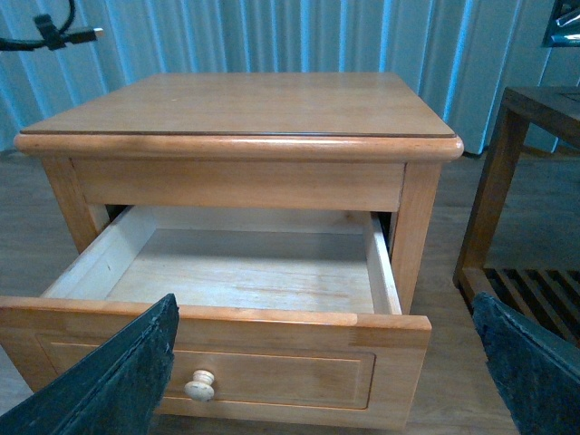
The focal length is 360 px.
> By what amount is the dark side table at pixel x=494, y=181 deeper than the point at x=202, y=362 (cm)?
42.8 cm
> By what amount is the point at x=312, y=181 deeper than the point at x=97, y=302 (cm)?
9.8 cm
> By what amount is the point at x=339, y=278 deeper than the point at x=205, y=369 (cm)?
15.7 cm
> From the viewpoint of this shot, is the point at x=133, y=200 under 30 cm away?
No
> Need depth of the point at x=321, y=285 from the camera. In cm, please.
45.7 cm
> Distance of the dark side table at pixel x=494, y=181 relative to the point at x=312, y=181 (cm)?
52.0 cm
